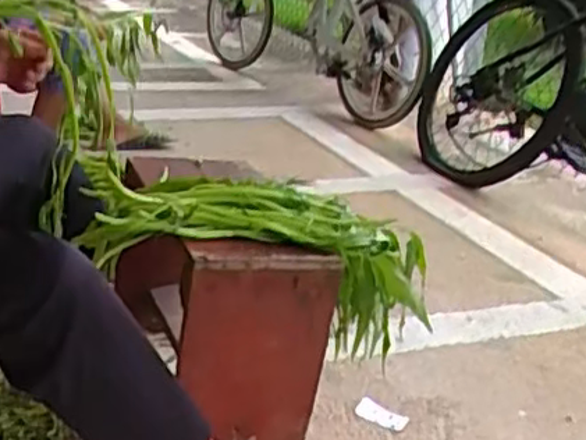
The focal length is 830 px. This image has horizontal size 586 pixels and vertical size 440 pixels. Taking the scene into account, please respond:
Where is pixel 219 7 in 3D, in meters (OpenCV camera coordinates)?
(-0.216, -0.622, 2.415)

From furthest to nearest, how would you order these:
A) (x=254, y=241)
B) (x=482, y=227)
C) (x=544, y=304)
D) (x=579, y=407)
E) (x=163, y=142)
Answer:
1. (x=163, y=142)
2. (x=482, y=227)
3. (x=544, y=304)
4. (x=579, y=407)
5. (x=254, y=241)

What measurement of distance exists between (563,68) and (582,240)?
392mm

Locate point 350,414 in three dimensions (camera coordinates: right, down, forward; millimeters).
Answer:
(86, 292, 1245)

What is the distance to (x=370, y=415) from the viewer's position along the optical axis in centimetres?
124.3

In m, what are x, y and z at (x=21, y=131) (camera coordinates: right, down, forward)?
(-0.370, -0.120, 1.114)

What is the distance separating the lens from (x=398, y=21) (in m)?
2.249

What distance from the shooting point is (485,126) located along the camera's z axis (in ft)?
6.819

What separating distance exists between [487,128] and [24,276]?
1.500 m

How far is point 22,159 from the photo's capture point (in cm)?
108.5

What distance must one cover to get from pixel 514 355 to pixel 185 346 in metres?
0.649

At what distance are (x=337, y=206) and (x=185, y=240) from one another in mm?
215

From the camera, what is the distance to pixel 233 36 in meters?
2.641

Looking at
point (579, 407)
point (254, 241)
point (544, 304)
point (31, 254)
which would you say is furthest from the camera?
point (544, 304)

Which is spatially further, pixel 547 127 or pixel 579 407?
pixel 547 127

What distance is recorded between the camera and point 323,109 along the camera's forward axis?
2.233 meters

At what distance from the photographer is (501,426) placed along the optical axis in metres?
1.253

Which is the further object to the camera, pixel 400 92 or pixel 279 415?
pixel 400 92

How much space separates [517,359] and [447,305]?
0.232 meters

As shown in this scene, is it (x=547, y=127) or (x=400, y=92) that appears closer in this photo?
(x=547, y=127)

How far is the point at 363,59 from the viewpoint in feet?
7.528

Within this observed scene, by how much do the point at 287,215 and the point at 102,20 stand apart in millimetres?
977

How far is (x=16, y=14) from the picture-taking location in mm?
817
